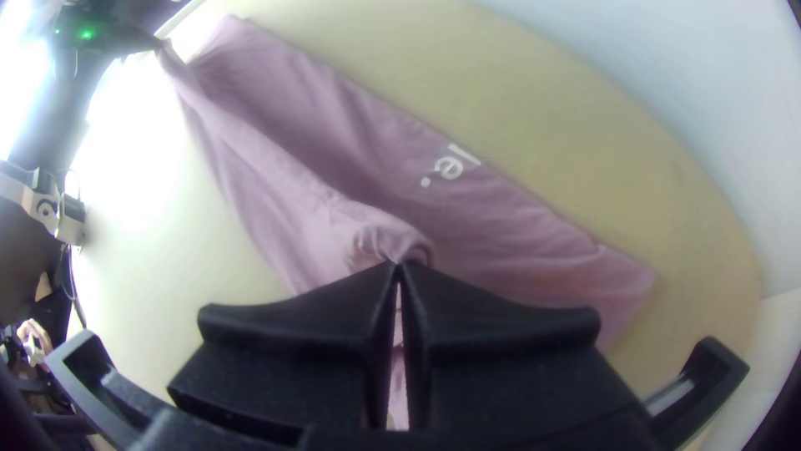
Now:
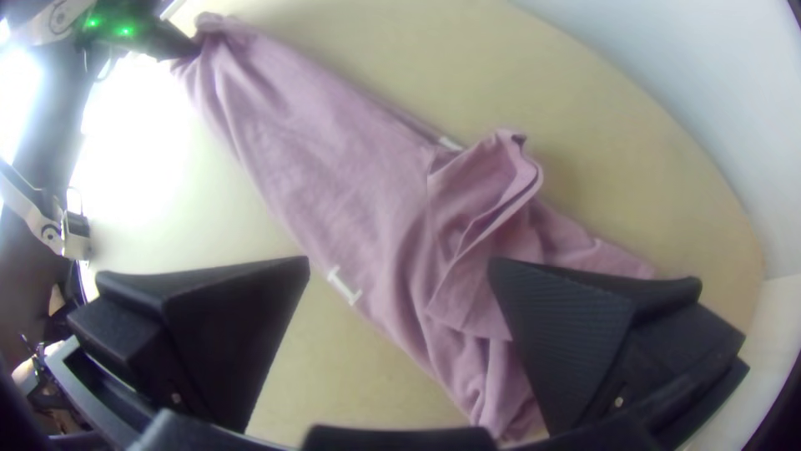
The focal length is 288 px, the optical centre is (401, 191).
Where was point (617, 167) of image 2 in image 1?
[618, 179]
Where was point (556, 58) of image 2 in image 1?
[561, 75]
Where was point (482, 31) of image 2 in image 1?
[492, 47]
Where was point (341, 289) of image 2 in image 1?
hidden
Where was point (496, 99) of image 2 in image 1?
[503, 111]
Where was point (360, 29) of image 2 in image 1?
[375, 39]
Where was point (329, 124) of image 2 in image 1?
[340, 126]
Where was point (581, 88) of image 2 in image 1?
[584, 104]
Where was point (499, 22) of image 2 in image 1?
[508, 40]
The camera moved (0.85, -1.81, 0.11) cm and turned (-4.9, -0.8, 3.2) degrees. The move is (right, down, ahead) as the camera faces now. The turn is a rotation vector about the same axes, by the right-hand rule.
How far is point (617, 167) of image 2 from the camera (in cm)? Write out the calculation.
Match in image 1: (618, 179)
Lens distortion: too large to triangulate
Depth ≈ 20.5 cm
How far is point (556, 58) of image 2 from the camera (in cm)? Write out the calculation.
Match in image 1: (561, 75)
Lens distortion: too large to triangulate
Depth ≈ 24.1 cm
